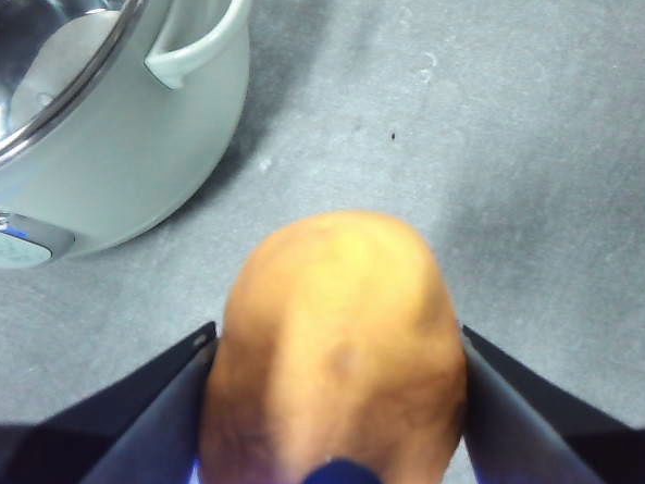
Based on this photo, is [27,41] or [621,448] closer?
[621,448]

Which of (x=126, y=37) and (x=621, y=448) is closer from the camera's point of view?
(x=621, y=448)

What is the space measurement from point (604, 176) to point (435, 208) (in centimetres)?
9.9

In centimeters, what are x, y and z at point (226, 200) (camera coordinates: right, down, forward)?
(-6.4, -2.8, 32.9)

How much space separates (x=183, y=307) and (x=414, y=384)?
25.1 cm

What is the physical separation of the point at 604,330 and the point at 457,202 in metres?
0.108

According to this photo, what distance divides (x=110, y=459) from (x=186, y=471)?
35mm

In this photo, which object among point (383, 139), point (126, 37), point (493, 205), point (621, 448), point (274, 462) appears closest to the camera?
point (621, 448)

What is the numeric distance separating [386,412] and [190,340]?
0.050m

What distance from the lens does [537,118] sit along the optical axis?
0.991 ft

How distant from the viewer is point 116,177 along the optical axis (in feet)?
0.812

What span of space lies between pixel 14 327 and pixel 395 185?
0.893ft

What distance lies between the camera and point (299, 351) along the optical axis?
0.090 m

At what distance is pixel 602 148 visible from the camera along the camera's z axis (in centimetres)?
29.1

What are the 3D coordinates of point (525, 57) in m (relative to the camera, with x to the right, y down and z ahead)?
(0.130, -0.118, 0.311)

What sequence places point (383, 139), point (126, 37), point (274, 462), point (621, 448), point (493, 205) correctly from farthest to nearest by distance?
point (383, 139), point (493, 205), point (126, 37), point (274, 462), point (621, 448)

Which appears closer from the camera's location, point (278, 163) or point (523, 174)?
point (523, 174)

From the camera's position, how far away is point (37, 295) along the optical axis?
1.115 ft

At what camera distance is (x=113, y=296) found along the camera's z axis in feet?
1.082

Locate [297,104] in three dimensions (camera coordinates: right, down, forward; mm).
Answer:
(-17, -93, 334)

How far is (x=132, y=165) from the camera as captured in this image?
24.8cm

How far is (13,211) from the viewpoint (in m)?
0.232

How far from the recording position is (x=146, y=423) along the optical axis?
0.291 ft
